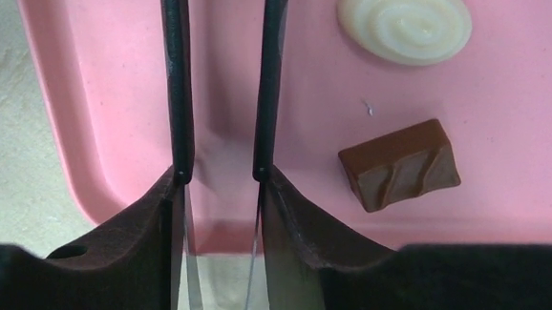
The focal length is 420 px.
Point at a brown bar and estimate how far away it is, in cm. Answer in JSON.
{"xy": [400, 165], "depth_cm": 13.6}
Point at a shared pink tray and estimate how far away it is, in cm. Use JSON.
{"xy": [524, 100], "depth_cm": 13.7}
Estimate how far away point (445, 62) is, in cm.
13.3
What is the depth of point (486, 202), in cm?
15.8
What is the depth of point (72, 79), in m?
0.142
